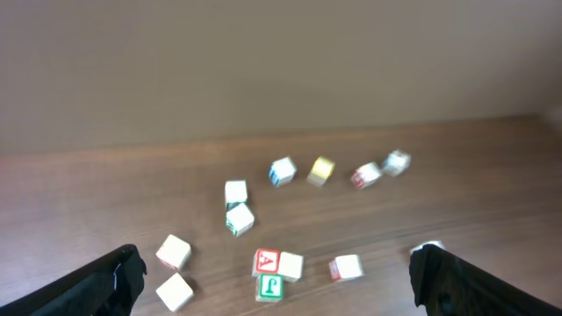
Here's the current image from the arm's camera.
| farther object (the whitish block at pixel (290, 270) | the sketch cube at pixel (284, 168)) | sketch cube |
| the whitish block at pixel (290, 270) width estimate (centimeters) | 2.9 |
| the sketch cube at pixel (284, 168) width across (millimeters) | 46 |
